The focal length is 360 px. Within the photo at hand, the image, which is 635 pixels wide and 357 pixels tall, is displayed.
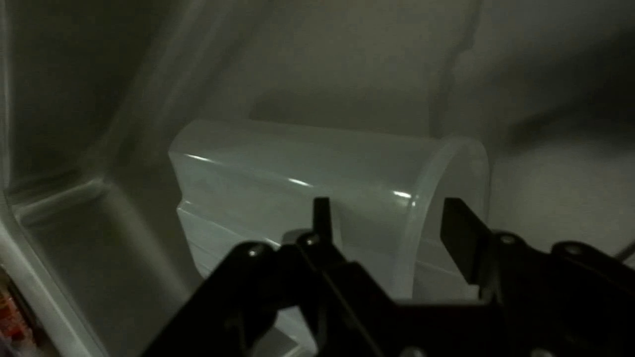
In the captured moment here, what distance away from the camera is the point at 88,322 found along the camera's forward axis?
1.536ft

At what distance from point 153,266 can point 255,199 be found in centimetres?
39.1

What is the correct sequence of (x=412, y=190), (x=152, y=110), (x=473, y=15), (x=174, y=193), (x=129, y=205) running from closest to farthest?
(x=412, y=190), (x=473, y=15), (x=152, y=110), (x=174, y=193), (x=129, y=205)

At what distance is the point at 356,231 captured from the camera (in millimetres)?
155

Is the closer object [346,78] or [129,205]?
[346,78]

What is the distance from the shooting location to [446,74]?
7.37 inches

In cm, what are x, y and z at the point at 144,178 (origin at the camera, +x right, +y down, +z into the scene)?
(-21.4, -0.2, 44.2)

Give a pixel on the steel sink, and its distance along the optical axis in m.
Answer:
(124,258), 0.509 m

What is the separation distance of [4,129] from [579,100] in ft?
1.299

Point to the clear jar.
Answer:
(298, 164)

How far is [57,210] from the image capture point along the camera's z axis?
1.556 feet

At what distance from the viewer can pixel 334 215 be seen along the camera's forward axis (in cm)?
16.0

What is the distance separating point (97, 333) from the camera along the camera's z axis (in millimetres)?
469

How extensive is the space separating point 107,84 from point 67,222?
0.885 feet

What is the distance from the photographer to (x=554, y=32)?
6.09 inches

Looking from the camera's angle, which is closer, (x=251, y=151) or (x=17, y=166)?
(x=251, y=151)

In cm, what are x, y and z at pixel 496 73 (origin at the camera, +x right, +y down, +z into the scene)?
(8.4, -5.1, 17.4)

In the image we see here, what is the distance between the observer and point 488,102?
0.593ft

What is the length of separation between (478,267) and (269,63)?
0.190m
